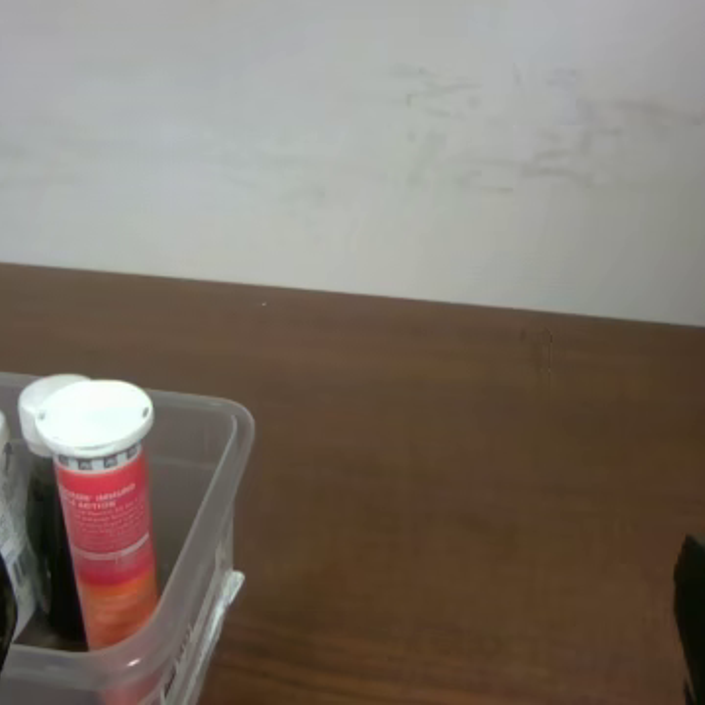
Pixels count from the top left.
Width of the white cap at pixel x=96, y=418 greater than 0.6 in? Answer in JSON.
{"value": true}
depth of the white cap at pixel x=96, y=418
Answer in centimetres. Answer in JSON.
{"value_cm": 19.0}
